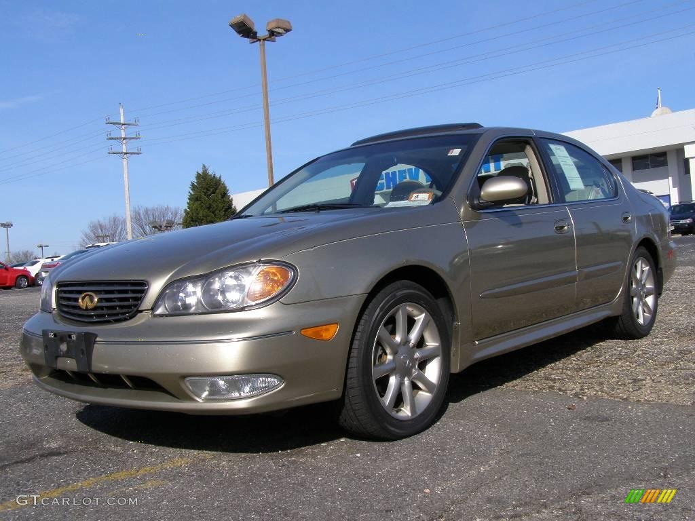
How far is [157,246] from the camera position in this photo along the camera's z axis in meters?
3.44

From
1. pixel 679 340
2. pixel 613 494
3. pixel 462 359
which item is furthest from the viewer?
pixel 679 340

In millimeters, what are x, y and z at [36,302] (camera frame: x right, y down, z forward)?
(-5835, 795, 13281)

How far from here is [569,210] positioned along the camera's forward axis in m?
4.57

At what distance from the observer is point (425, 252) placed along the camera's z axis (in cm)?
343

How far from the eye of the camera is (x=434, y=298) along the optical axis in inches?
141

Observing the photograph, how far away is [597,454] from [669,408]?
2.87 feet

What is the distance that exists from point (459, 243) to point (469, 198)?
1.12 ft

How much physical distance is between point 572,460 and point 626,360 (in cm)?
204

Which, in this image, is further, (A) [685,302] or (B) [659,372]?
(A) [685,302]

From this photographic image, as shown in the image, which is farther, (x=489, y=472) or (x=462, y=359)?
(x=462, y=359)

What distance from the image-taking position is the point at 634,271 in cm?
531

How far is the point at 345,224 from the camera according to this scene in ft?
10.7

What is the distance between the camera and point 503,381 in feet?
14.1

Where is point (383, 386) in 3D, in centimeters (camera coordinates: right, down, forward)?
(16, 58, 327)

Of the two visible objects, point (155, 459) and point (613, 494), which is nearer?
point (613, 494)

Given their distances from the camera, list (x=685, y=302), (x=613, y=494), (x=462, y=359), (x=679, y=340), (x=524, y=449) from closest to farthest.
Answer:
(x=613, y=494) < (x=524, y=449) < (x=462, y=359) < (x=679, y=340) < (x=685, y=302)

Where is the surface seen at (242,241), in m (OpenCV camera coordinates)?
(-0.47, -0.08, 3.19)

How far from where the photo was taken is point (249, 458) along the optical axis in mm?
3059

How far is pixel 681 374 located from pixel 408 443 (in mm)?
2031

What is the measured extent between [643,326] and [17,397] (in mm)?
4415

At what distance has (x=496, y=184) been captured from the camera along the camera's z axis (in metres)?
3.80

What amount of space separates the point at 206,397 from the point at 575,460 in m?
1.52
